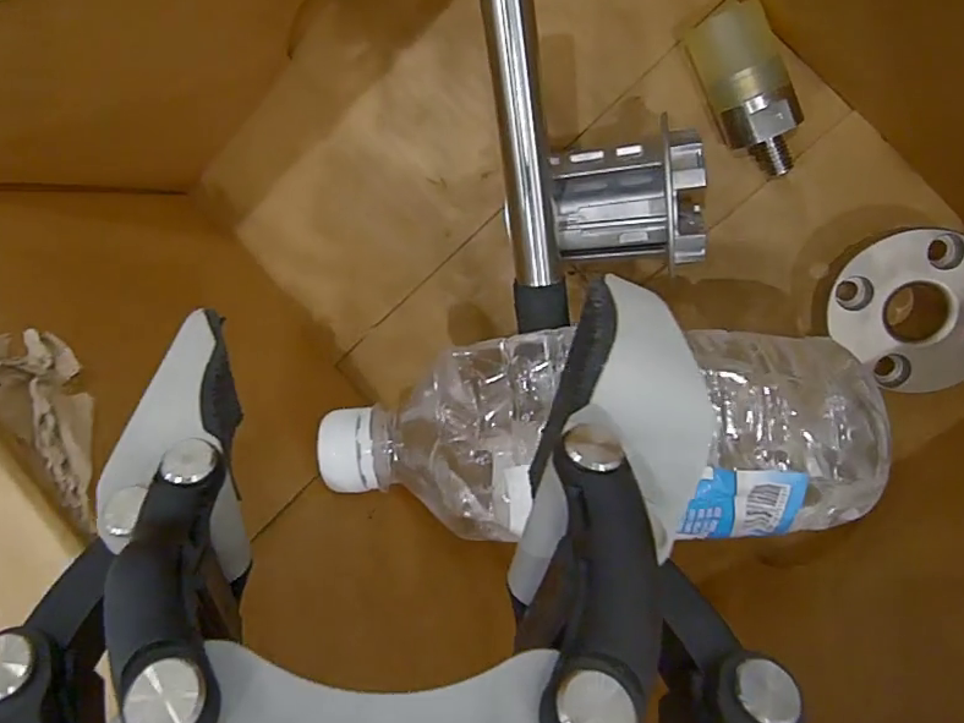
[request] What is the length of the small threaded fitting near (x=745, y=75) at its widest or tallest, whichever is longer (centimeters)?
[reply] 6.4 centimeters
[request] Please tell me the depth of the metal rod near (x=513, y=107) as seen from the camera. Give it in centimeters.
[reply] 19.2 centimeters
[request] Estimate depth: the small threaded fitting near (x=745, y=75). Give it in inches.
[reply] 7.8 inches
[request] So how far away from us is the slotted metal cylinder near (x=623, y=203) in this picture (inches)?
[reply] 7.8 inches
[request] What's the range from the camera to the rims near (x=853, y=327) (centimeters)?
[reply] 19.7 centimeters
